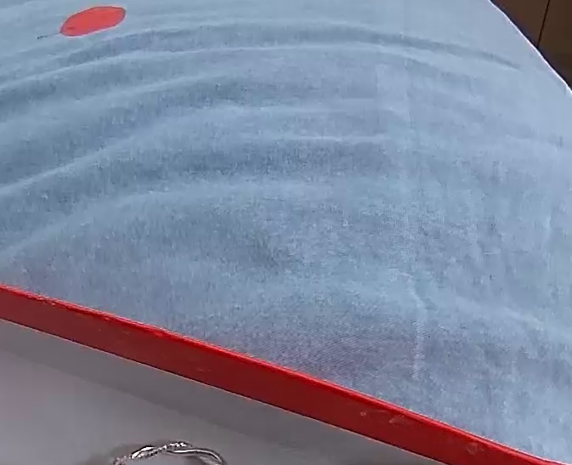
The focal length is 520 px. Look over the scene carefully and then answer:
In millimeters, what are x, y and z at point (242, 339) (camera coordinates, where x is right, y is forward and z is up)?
(-12, 146, -30)

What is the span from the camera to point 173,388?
120 millimetres

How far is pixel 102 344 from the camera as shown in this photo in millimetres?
116

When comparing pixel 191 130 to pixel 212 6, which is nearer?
pixel 191 130

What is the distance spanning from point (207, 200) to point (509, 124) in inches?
6.37

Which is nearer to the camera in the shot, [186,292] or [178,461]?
[178,461]

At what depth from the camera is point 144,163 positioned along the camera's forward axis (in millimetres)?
202

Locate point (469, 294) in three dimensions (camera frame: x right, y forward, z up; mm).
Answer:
(61, 167, -18)

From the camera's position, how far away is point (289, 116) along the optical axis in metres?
0.224

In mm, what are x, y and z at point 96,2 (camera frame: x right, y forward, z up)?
(-127, 347, 178)

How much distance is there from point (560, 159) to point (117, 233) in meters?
0.210

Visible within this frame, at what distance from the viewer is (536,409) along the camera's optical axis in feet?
0.454

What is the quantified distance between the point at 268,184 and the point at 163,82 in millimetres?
93

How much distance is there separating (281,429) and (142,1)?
327 mm

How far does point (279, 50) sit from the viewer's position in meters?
0.271

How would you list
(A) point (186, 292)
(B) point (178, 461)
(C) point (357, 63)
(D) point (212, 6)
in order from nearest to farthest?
(B) point (178, 461)
(A) point (186, 292)
(C) point (357, 63)
(D) point (212, 6)

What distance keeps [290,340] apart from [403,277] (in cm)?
4.5

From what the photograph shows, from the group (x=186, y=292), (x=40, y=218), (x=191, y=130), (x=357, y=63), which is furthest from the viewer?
(x=357, y=63)

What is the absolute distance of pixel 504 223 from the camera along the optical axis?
0.193 meters

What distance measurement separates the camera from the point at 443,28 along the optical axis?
334 millimetres

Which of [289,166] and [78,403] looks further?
[289,166]

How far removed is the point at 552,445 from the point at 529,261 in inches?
2.84

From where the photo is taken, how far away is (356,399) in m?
0.099
